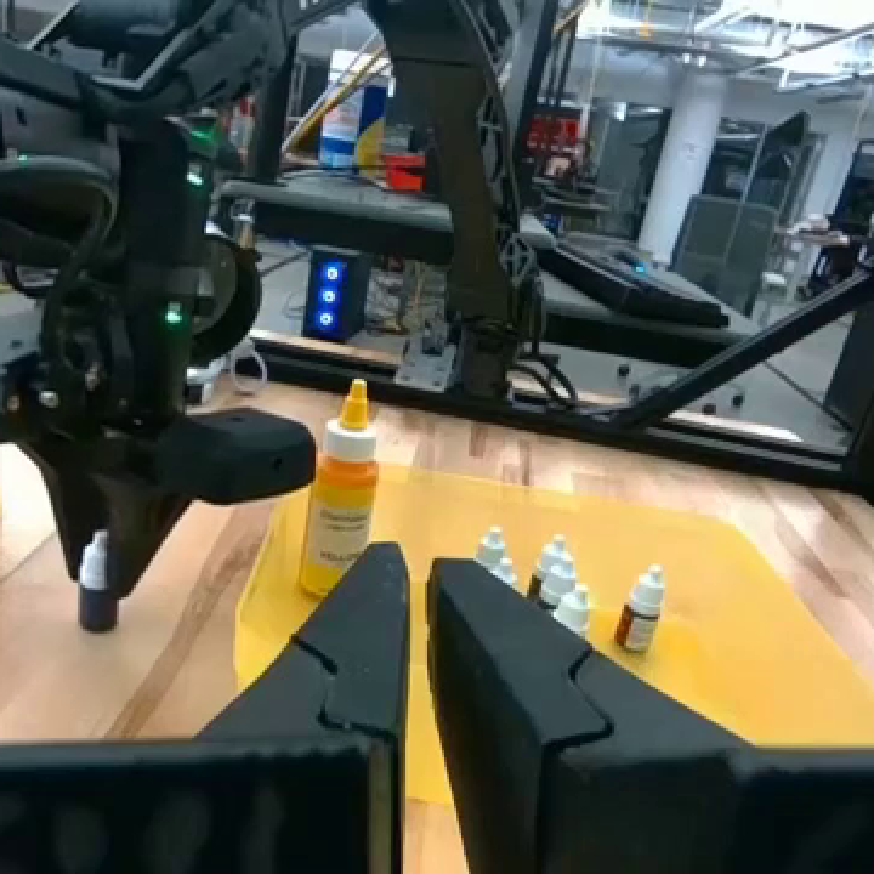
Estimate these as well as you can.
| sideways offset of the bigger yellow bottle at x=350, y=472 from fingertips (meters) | left 0.013 |
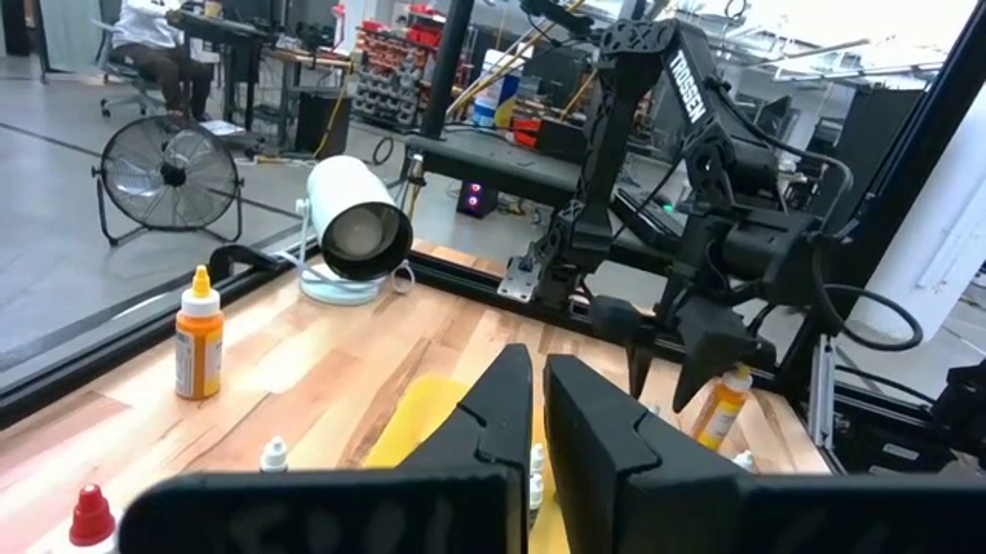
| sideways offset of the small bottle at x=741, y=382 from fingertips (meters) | right 0.217 |
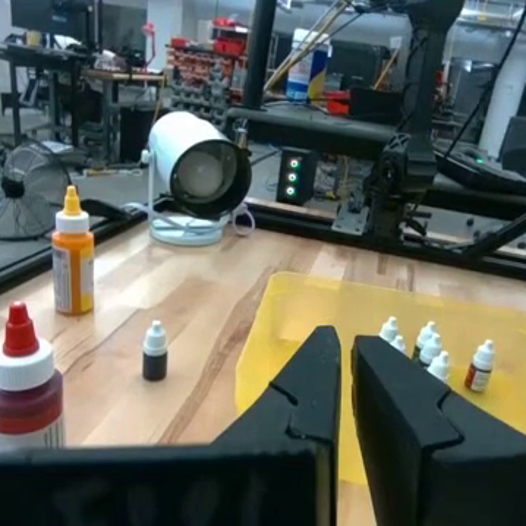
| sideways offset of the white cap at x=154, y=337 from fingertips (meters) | left 0.138 |
